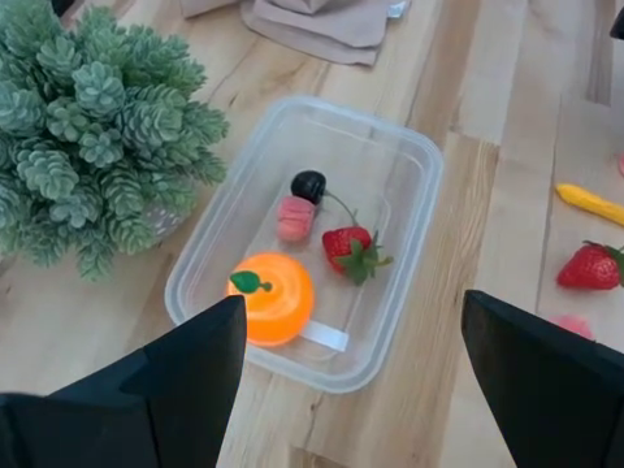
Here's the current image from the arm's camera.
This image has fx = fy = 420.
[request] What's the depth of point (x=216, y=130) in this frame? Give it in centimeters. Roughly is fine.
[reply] 22 centimeters.
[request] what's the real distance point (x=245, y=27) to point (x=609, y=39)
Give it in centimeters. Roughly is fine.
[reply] 35 centimeters.
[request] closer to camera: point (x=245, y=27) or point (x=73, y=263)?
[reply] Point (x=73, y=263).
